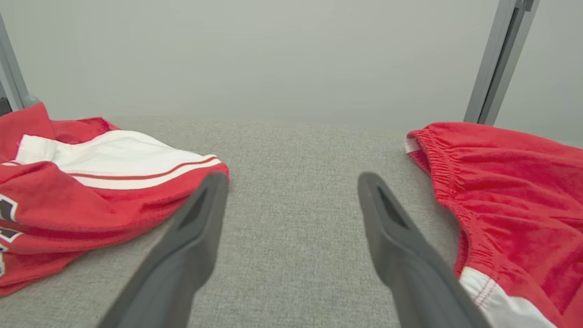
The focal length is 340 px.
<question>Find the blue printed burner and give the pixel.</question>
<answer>The camera can't see the blue printed burner from here.</answer>
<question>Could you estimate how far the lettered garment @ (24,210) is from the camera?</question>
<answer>20.3 centimetres</answer>
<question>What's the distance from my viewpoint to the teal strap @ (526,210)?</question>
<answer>I can't find the teal strap in this picture.</answer>
